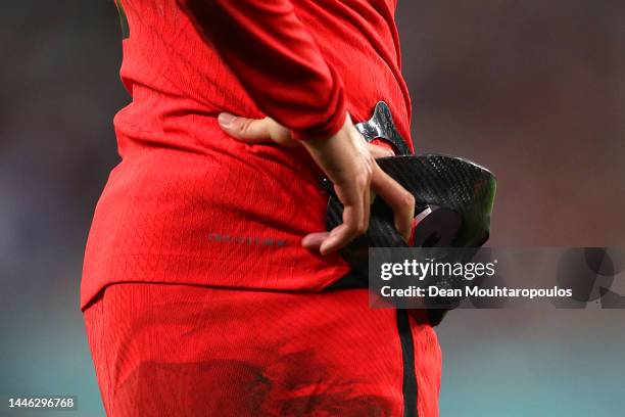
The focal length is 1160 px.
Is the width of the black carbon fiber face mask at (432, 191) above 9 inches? no
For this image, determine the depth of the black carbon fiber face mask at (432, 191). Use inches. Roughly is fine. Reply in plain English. I'd estimate 40 inches.
